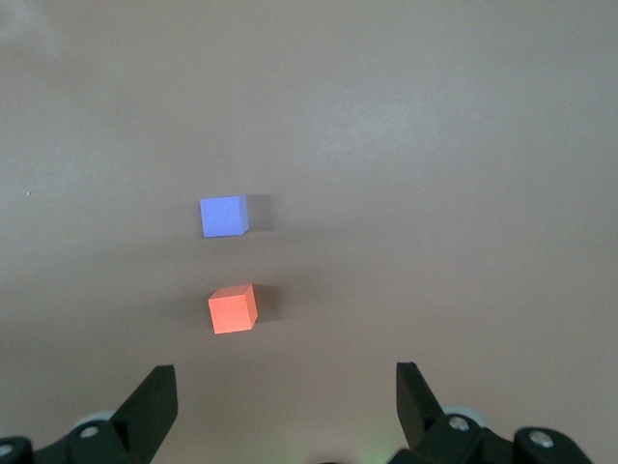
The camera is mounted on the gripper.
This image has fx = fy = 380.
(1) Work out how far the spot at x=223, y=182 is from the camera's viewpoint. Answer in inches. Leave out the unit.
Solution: 24.8
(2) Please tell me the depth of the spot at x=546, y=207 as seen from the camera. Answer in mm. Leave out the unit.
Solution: 621
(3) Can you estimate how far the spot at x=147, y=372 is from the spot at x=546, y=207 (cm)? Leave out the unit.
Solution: 76.8
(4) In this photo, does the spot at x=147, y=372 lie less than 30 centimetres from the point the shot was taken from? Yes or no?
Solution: no
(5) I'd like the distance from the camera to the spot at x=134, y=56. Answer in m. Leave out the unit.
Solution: 0.600
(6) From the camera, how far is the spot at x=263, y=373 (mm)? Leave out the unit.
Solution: 690
